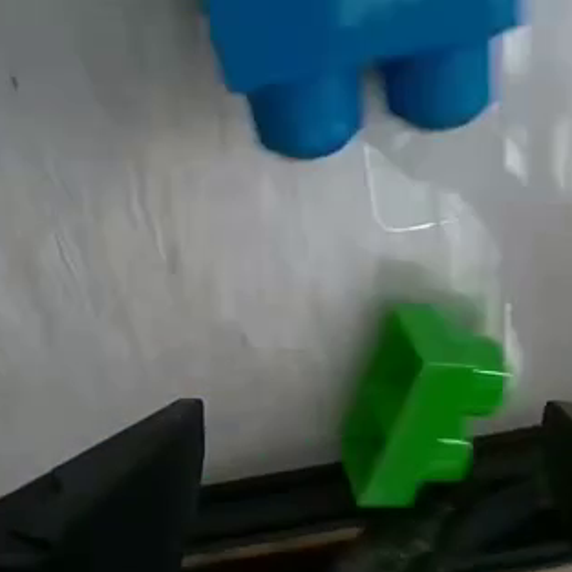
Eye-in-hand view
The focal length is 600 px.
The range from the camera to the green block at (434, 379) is 7.1 inches.
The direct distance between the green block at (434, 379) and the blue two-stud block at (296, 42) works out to 4.0 inches.
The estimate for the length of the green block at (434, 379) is 2.7 inches.
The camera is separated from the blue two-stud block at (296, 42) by 4.9 inches.
